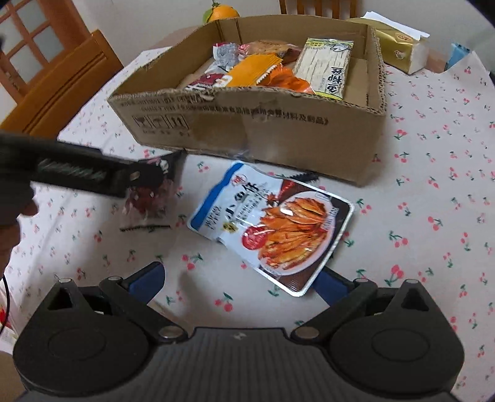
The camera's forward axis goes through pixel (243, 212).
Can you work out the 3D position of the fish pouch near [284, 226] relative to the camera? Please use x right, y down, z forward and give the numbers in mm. (32, 11, 163)
